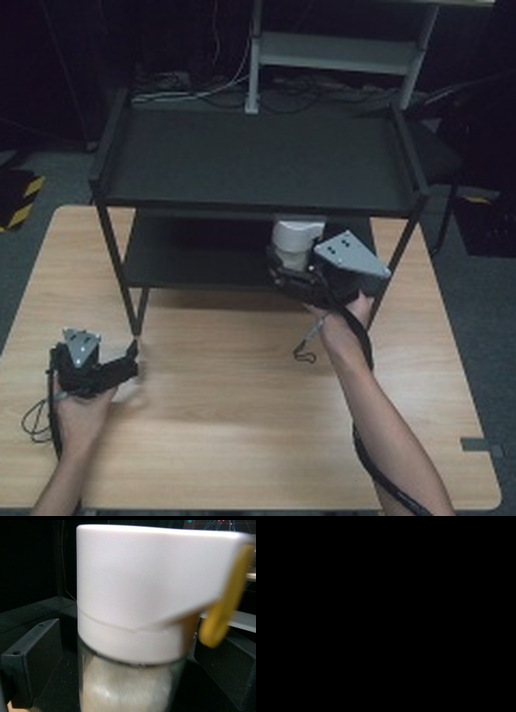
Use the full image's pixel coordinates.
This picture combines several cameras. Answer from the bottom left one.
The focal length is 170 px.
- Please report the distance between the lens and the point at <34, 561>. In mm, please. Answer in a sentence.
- The distance between the camera and the point at <34, 561> comes out to 684 mm.
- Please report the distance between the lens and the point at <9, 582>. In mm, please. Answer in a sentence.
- The distance between the camera and the point at <9, 582> comes out to 624 mm.
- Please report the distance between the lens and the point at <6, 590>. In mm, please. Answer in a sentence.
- The distance between the camera and the point at <6, 590> comes out to 624 mm.
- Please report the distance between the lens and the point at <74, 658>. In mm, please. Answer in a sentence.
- The distance between the camera and the point at <74, 658> comes out to 428 mm.
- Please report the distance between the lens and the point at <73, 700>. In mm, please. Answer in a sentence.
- The distance between the camera and the point at <73, 700> comes out to 318 mm.
